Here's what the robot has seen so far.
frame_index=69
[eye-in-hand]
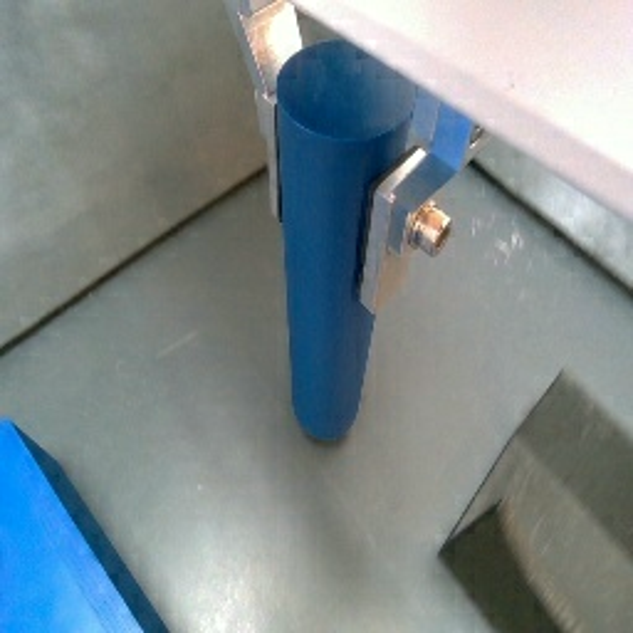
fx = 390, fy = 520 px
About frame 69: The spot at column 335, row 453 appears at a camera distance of 23.6 centimetres.
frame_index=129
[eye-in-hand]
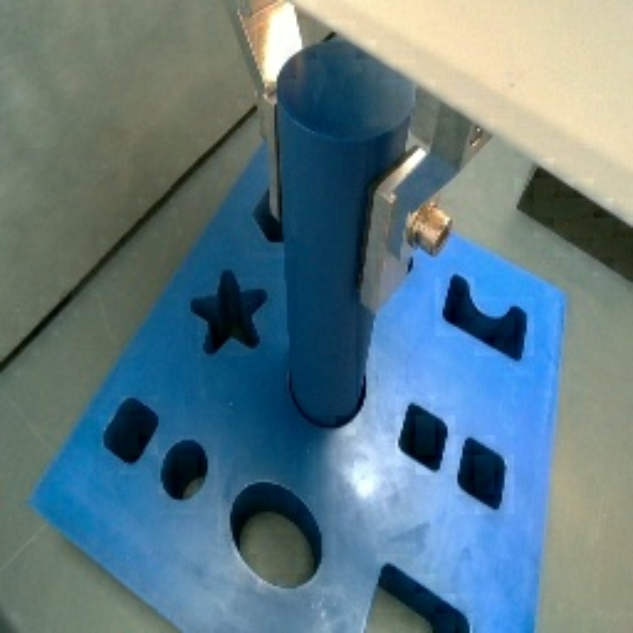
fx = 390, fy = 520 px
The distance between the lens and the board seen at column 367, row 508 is 18.9 centimetres.
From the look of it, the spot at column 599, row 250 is 33.1 centimetres from the camera.
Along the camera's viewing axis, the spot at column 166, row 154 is 33.2 centimetres out.
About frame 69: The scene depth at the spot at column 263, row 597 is 20.1 centimetres.
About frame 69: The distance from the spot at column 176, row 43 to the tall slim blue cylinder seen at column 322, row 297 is 22.4 centimetres.
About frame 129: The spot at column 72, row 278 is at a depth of 28.8 centimetres.
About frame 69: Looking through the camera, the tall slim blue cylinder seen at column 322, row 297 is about 15.7 centimetres away.
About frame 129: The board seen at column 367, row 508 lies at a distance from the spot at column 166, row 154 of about 27.2 centimetres.
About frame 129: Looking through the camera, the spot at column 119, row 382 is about 20.8 centimetres away.
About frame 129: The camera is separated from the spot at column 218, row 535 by 18.0 centimetres.
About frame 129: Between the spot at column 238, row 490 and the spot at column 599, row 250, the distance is 33.7 centimetres.
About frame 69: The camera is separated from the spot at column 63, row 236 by 26.3 centimetres.
